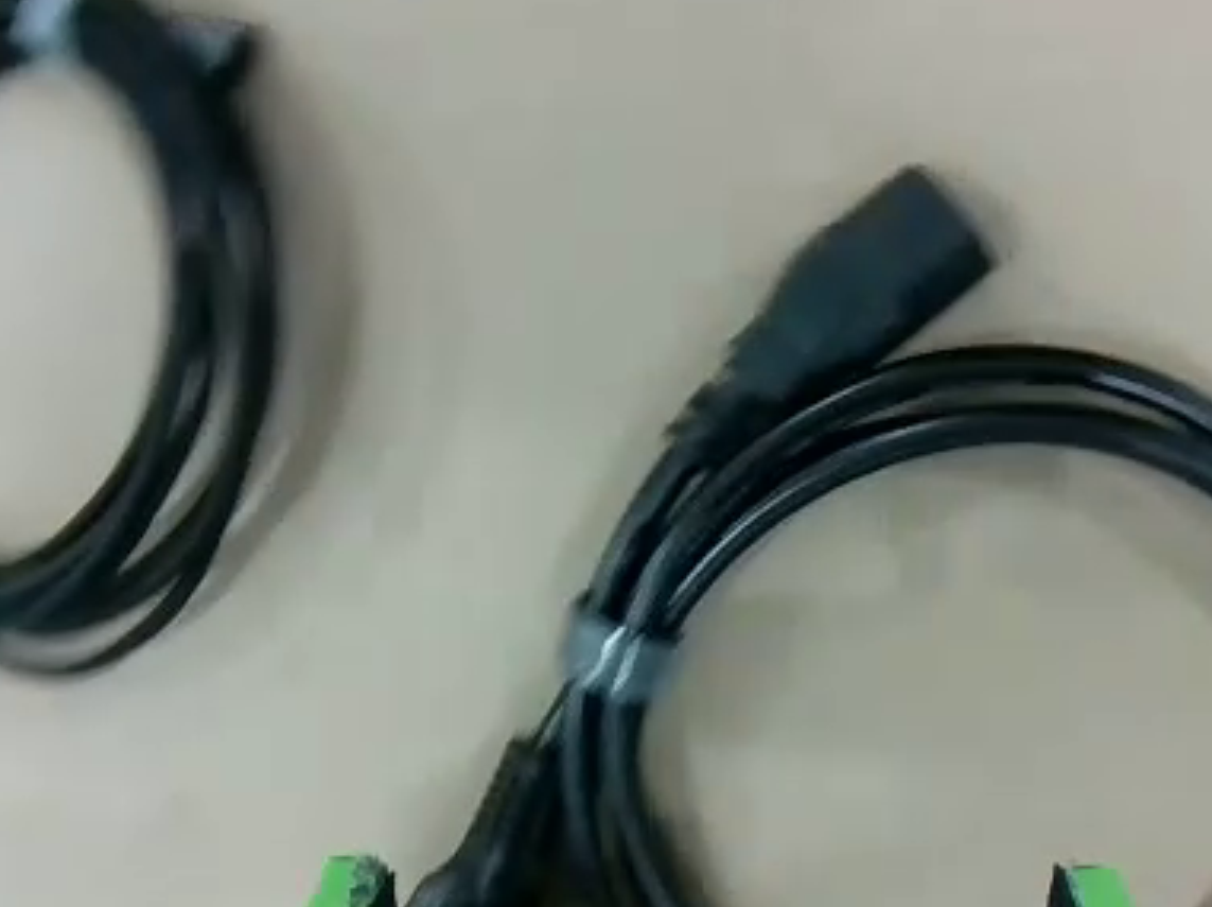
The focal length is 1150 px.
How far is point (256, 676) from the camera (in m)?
0.224
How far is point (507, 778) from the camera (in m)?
0.206
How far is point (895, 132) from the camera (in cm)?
19.1
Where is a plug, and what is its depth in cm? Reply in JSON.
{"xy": [879, 275], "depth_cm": 18.1}
